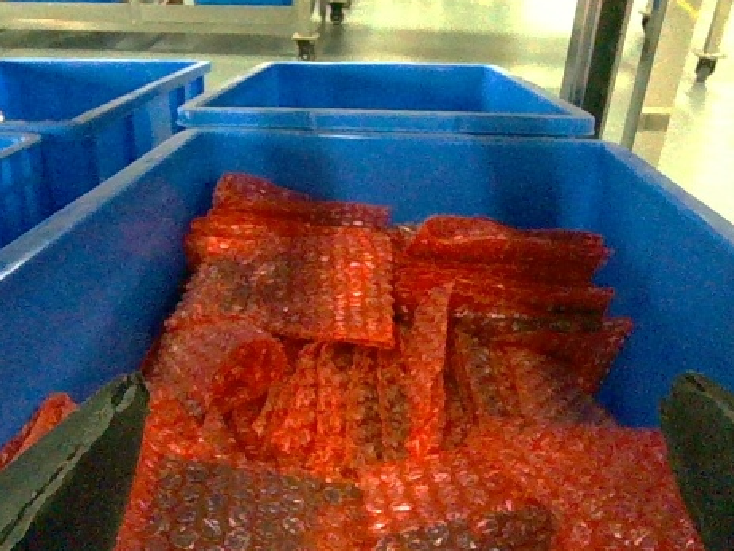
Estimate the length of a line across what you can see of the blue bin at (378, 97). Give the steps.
True span ≈ 34.9 cm
Endpoints: (206, 94), (563, 101)
Span in pixels = √((563 − 206)² + (101 − 94)²) = 357 px
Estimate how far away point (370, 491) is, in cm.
26.2
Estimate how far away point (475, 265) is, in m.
0.44
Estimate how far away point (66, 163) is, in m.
0.55
